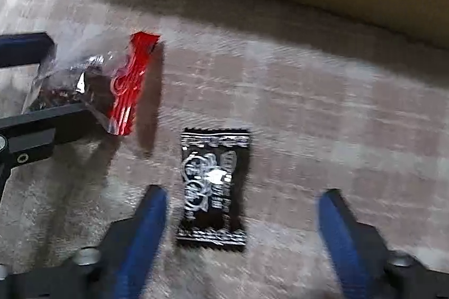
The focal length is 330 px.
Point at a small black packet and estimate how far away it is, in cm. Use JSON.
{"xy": [215, 156], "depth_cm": 13.1}
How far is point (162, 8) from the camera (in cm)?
16.4
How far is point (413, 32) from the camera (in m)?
0.131
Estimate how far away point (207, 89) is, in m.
0.147
